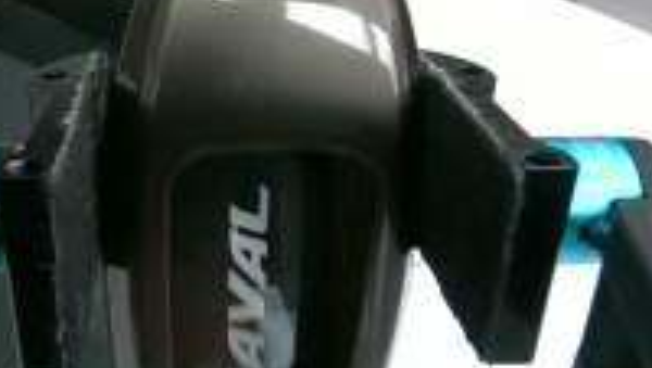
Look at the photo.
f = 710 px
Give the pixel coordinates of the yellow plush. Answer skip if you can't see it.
skip

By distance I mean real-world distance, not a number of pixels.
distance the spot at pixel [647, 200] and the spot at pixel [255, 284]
48 millimetres

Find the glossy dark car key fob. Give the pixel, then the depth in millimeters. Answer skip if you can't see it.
[265, 249], 98 millimetres

